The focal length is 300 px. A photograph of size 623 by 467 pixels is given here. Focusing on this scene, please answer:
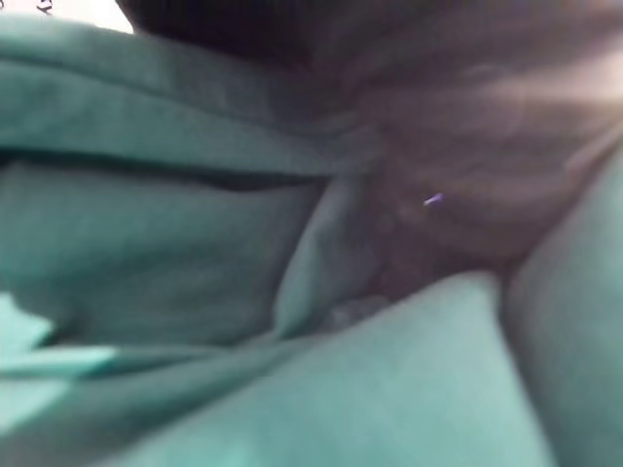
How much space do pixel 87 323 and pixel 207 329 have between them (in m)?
0.023

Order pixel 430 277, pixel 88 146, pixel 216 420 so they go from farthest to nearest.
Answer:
pixel 430 277
pixel 88 146
pixel 216 420

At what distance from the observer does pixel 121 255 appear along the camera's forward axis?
62 mm

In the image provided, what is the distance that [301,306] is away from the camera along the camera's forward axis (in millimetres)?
72

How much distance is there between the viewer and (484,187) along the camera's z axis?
0.210 ft

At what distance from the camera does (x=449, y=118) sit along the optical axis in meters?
0.064

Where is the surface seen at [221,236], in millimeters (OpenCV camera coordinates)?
(-23, -3, 72)

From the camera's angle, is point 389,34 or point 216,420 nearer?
point 216,420

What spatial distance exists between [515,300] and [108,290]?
0.077 meters

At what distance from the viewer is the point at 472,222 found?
0.225 ft

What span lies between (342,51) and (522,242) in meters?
0.061

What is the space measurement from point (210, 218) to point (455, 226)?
0.057 metres

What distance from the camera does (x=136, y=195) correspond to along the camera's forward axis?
64mm

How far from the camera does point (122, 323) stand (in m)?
0.063

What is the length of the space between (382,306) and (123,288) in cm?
6.1

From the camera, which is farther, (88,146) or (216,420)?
(88,146)

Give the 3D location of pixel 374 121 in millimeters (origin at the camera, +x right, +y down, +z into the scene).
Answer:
(14, -34, 79)

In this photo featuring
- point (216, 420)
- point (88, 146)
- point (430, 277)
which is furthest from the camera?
point (430, 277)

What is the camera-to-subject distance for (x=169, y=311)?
67 mm

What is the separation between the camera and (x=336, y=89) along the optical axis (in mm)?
82

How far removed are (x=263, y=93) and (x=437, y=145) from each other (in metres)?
0.044

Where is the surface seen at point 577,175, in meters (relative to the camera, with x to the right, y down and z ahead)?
(0.046, -0.013, 0.053)
